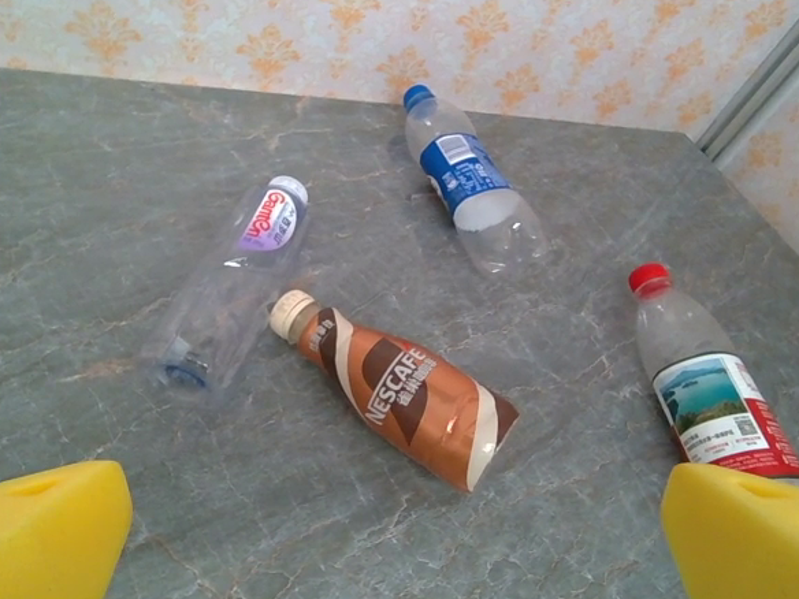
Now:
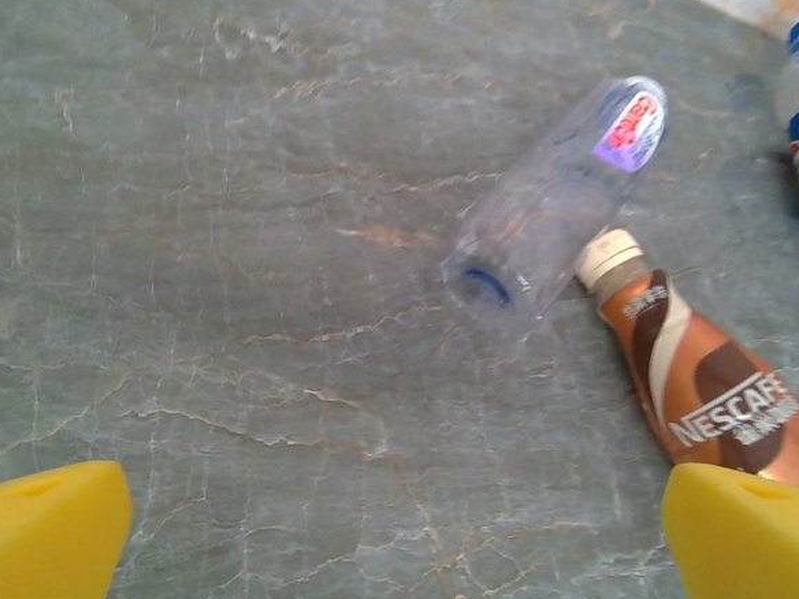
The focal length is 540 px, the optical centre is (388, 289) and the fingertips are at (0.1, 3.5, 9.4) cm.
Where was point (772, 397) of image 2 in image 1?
[413, 365]
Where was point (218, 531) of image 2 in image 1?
out of view
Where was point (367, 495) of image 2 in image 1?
[137, 578]
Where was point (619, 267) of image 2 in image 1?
[297, 317]
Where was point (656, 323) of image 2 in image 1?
[332, 347]
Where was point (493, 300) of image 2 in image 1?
[194, 384]
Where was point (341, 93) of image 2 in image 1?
[40, 272]
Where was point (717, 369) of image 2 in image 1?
[374, 362]
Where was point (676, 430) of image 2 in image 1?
[369, 417]
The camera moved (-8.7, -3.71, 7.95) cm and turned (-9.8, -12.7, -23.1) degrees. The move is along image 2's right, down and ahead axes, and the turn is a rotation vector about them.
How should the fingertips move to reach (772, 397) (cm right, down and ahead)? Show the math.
Match in image 1: (413, 365)
Lens distortion: small
With the camera's turn undone = (413, 365) rotated by (9.8, 12.7, 23.1) degrees = (518, 303)
Shift in x = 518 - 772 = -254 px
Pixels from centre = 518 - 388 = 130 px
Depth = (focal length · move right - pixels from centre · move ahead) / shift = (540 · (-8.7) - 130 · 7.95) / (-254) = (-4698 - 1033.5) / (-254) = -5731.5 / (-254) = 22.6 cm
Right of the camera ≈ 16.3 cm
Down from the camera ≈ 4.6 cm
Offset = (right, down, depth) - fingertips = (16.3, 4.6, 22.6) - (0.1, 3.5, 9.4) = (16.2, 1.1, 13.2) cm
Between the fingers? no
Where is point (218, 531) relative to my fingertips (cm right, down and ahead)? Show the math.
Match in image 1: out of view, so can't triangulate
Depth by eye ≈ 19.6 cm
Right of the camera ≈ -6.3 cm
Down from the camera ≈ 8.9 cm
Offset = (right, down, depth) - fingertips = (-6.3, 8.9, 19.6) - (0.1, 3.5, 9.4) = (-6.4, 5.4, 10.2) cm
Between the fingers? no
